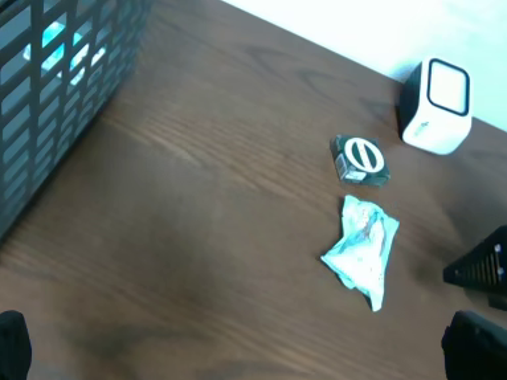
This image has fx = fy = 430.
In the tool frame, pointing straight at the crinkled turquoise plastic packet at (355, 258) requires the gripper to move down.
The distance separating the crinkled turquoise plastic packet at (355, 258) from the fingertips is 0.373 metres.
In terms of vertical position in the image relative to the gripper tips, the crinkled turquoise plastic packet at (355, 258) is further up.
